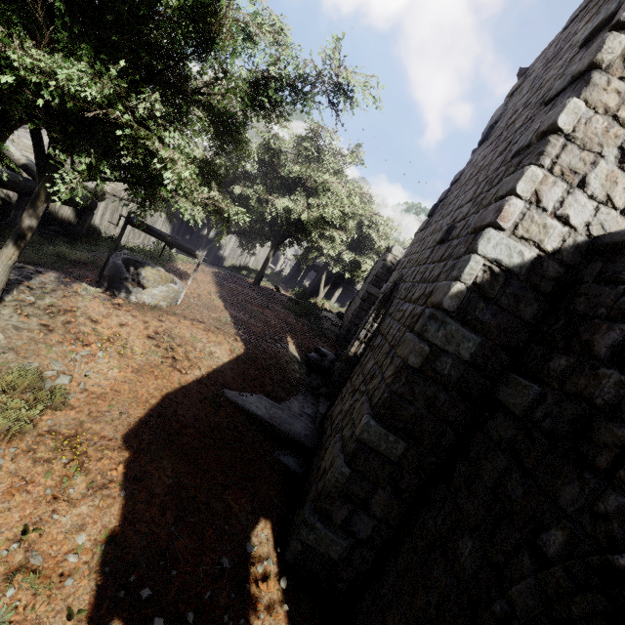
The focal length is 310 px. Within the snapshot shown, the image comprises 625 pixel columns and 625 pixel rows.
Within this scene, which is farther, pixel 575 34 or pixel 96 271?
pixel 96 271

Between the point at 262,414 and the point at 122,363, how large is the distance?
286 cm

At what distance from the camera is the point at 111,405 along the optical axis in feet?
16.4

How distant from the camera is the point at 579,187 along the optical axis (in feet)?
12.3

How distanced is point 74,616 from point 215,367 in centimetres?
433

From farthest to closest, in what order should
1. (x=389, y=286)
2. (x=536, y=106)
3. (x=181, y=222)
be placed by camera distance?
(x=181, y=222) → (x=389, y=286) → (x=536, y=106)

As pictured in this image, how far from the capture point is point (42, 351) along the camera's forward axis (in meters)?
5.18

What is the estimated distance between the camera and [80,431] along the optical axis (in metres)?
4.46

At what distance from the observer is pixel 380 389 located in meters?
4.60

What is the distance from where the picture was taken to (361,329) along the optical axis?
916 centimetres

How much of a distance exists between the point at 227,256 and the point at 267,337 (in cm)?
2233

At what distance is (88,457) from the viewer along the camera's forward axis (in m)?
4.22

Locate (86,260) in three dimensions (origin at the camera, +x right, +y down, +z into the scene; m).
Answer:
(-7.10, -1.64, 9.82)

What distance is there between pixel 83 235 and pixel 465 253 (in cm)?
1427

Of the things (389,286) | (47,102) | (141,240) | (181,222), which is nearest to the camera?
(47,102)

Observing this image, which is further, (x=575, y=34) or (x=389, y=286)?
(x=389, y=286)

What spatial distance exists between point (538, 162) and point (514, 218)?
72cm

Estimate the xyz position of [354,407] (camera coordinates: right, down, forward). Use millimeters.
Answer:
(721, 1653, 5426)

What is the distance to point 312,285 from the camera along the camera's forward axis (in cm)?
2906

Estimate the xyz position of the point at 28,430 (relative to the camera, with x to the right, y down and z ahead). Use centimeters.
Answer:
(-371, 154, 409)

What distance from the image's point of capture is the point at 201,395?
6.20 m

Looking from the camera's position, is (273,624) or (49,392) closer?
(273,624)

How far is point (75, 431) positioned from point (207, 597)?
9.21 feet
